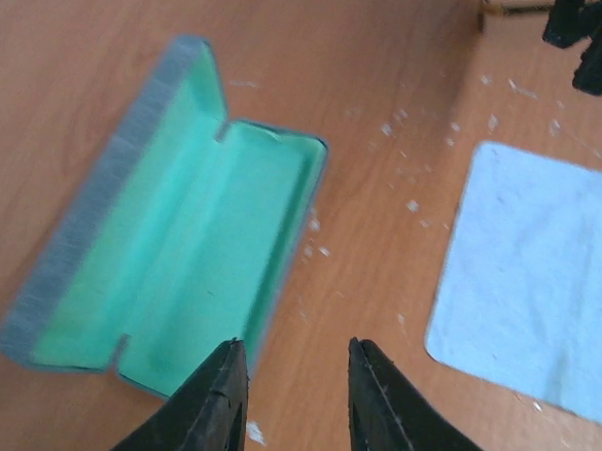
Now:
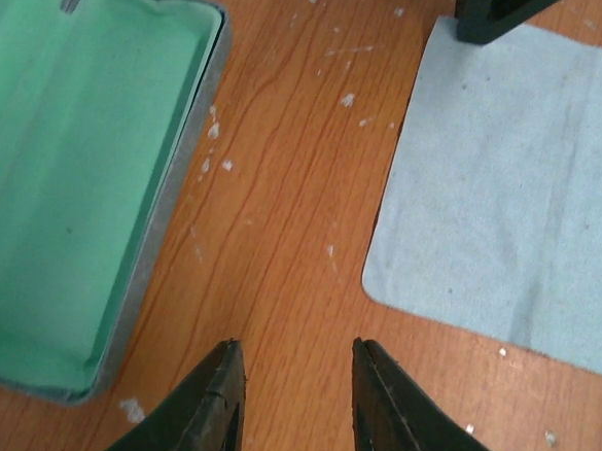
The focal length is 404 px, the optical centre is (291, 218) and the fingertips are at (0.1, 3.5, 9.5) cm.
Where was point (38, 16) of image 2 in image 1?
[201, 146]
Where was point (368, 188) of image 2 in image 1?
[429, 274]
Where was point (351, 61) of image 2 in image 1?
[414, 178]
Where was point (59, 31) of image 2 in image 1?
[212, 155]
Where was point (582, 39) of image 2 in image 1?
[591, 167]
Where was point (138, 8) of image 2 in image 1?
[265, 139]
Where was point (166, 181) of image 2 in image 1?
[281, 260]
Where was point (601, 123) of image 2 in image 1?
out of view
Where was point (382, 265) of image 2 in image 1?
[441, 333]
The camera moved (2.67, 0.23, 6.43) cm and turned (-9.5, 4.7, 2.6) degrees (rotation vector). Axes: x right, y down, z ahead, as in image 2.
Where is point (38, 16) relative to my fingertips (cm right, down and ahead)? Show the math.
In image 1: (201, 146)
Lens distortion: small
Corrected for the turn = (201, 146) rotated by (9.5, -4.7, -2.6) degrees = (155, 77)
Disparity in x = 155 − 38 = 117 px
Pixels from centre = 155 − 291 = -136 px
Depth = (focal length × move right − pixels from centre × move ahead) / disparity = (404 × 2.67 − (-136) × 6.43) / 117 = (1078.68 − (-874.48)) / 117 = 1953.16 / 117 = 16.7 cm
Right of the camera ≈ -10.6 cm
Down from the camera ≈ -8.5 cm
Offset = (right, down, depth) − fingertips = (-10.6, -8.5, 16.7) − (0.1, 3.5, 9.5) = (-10.7, -12.0, 7.2) cm
Is that point where the fingertips would close? no
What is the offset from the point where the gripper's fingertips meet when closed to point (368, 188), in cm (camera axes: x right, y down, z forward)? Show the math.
In image 1: (429, 274)
Lens distortion: small
Corrected for the turn = (429, 274) rotated by (9.5, -4.7, -2.6) degrees = (393, 201)
Disparity in x = 393 − 368 = 25 px
Pixels from centre = 393 − 291 = 102 px
Depth = (focal length × move right − pixels from centre × move ahead) / disparity = (404 × 2.67 − 102 × 6.43) / 25 = (1078.68 − 655.86) / 25 = 422.82 / 25 = 16.9 cm
Right of the camera = (x − centre x) × depth / focal length = (368 − 291) × 16.9 / 404 = 3.2 cm
Down from the camera = (y − centre y) × depth / focal length = (188 − 218) × 16.9 / 404 = -1.3 cm
Offset = (right, down, depth) − fingertips = (3.2, -1.3, 16.9) − (0.1, 3.5, 9.5) = (3.1, -4.8, 7.4) cm
Is that point where the fingertips would close? no
